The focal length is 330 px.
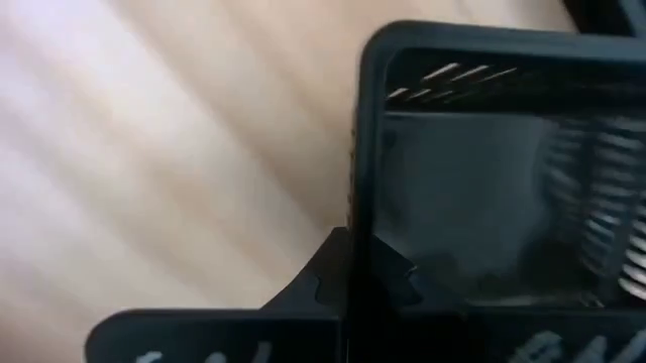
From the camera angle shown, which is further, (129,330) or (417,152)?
(417,152)

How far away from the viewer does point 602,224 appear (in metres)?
0.154

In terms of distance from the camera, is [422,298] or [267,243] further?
[267,243]

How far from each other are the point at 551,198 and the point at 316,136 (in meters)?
0.118

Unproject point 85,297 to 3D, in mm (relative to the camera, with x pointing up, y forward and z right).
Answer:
(-45, 127, -93)

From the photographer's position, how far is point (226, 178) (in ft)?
0.420

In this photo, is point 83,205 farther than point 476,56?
Yes

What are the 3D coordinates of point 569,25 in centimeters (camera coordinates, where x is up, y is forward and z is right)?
(6.7, 13.8, 10.7)

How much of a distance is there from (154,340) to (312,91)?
0.351 feet

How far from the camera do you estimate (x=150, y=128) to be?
0.120 m

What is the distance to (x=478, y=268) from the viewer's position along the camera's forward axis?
15.9cm

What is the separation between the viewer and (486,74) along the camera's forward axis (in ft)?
0.291

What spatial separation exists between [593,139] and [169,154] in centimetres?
18.2

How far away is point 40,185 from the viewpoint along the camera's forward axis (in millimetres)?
117

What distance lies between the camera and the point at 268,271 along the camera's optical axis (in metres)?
0.138

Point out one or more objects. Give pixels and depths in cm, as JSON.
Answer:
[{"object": "small black slotted basket", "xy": [474, 172], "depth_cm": 14.9}]

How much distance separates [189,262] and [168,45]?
0.083 meters

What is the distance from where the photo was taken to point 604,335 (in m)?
0.036
